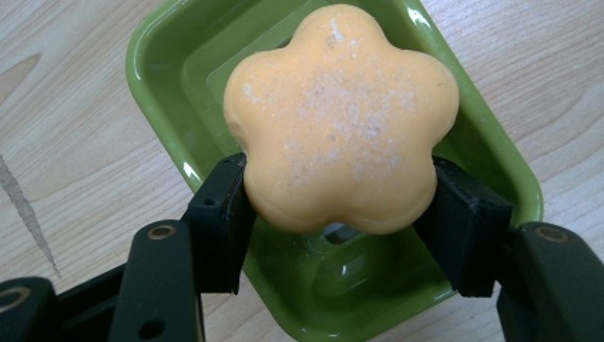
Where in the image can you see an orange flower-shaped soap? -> (342, 118)
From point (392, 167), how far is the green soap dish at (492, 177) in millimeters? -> Around 33 mm.
